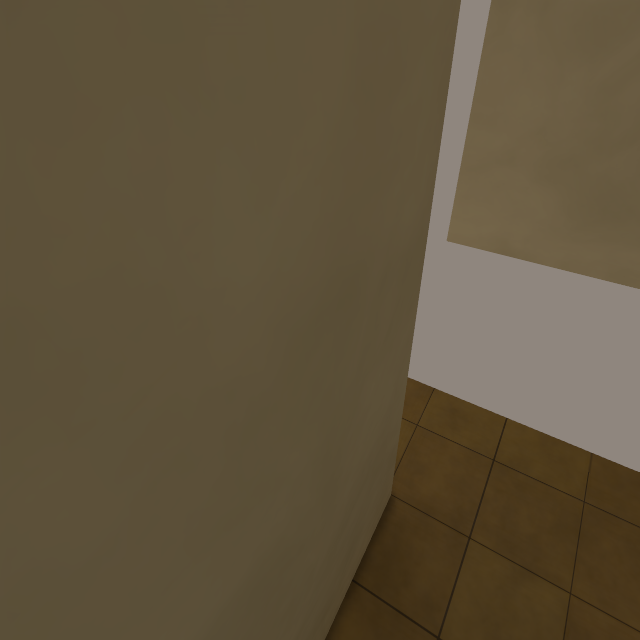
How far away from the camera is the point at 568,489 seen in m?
1.356

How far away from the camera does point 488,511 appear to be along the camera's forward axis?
1.330 m

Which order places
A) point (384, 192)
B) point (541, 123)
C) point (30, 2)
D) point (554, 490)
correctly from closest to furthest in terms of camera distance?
point (30, 2) → point (384, 192) → point (554, 490) → point (541, 123)

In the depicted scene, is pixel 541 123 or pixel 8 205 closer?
pixel 8 205

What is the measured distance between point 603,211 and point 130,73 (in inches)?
87.99

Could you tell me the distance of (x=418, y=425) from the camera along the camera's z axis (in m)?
1.567

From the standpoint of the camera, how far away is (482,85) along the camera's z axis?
174.0 cm

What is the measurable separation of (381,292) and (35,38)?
400 millimetres

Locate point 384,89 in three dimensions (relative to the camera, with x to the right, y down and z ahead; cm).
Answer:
(5.1, -18.1, 30.3)

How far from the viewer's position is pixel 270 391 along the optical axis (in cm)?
30.7

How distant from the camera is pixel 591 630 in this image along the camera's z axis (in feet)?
3.605

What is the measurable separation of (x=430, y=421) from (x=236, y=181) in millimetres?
1541

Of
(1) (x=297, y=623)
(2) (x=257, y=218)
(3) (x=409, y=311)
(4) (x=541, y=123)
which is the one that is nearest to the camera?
(2) (x=257, y=218)

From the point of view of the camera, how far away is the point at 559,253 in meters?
2.062

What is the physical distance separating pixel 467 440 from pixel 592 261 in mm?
1240

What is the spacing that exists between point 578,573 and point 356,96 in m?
1.524

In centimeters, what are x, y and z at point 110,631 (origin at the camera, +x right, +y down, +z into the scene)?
(-12.5, 18.6, 23.1)

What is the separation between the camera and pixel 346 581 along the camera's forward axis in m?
1.118

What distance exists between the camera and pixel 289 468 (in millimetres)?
402

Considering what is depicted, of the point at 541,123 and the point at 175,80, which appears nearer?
the point at 175,80

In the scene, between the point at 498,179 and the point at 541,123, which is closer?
the point at 541,123

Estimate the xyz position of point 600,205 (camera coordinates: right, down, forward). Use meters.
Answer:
(1.315, -0.537, 1.812)

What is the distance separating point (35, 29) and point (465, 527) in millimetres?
1537
